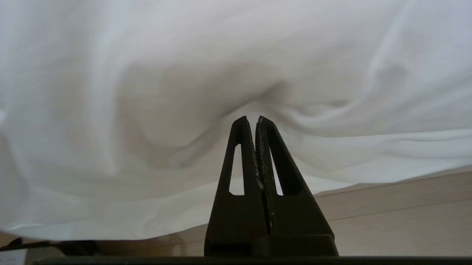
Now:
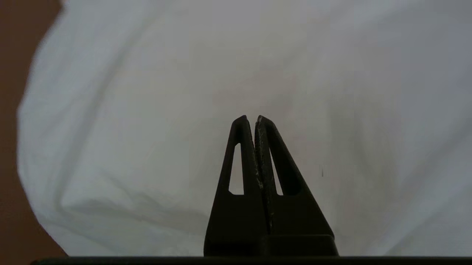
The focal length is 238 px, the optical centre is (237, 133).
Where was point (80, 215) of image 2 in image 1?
out of view
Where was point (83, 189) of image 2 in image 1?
out of view
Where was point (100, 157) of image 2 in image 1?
out of view
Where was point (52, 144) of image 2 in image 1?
out of view
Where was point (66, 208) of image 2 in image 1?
out of view
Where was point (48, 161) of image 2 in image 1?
out of view
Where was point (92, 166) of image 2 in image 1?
out of view
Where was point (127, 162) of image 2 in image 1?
out of view
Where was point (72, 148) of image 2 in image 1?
out of view
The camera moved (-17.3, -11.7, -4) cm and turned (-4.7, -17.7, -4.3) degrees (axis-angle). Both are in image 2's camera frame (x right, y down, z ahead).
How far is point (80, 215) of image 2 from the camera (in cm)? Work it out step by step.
In image 1: out of view, so can't triangulate
Estimated depth ~ 28.6 cm
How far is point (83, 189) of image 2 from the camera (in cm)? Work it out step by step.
In image 1: out of view, so can't triangulate
Estimated depth ~ 26.6 cm
